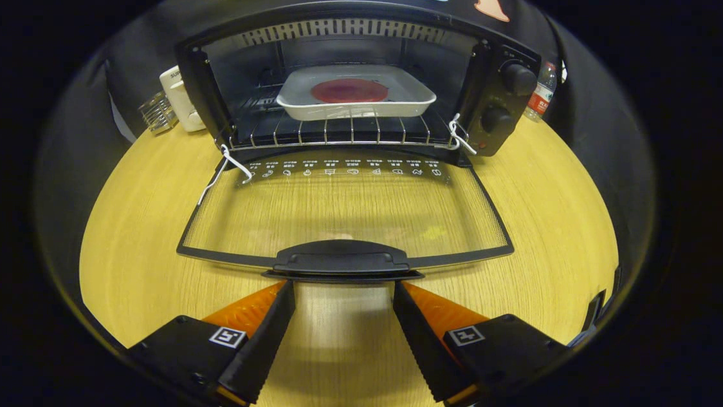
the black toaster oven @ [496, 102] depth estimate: 14.8 cm.
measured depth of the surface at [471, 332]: 6.5 cm.
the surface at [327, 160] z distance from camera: 20.8 cm.
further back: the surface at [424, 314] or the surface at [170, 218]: The surface at [170, 218].
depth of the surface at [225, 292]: 13.6 cm.
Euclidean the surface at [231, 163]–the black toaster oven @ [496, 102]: 27.9 cm.
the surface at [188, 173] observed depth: 21.1 cm.
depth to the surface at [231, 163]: 19.0 cm.
